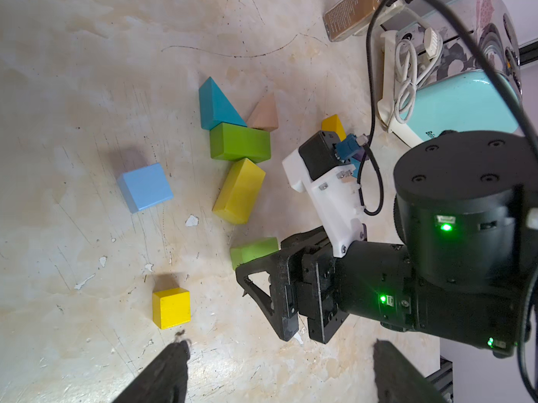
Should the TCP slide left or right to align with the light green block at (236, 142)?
left
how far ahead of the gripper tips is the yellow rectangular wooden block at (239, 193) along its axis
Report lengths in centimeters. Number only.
18.4
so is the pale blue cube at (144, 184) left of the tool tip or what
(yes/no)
yes
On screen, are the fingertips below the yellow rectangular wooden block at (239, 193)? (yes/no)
yes
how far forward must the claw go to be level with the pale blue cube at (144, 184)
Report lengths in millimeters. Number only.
132
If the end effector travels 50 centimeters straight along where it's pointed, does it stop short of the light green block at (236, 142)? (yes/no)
no
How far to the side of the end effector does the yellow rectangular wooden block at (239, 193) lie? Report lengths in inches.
left 1.5
